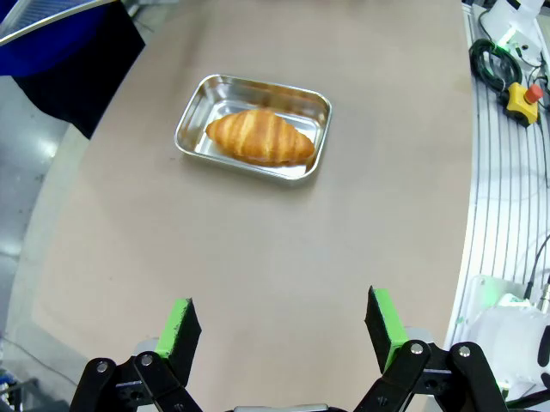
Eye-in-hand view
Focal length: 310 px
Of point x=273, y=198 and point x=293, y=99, point x=273, y=198 is lower.
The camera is 0.388 m above the tabletop.
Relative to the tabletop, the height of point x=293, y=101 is 0.031 m.
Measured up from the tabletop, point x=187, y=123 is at 0.037 m.
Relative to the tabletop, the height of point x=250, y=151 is 0.030 m.
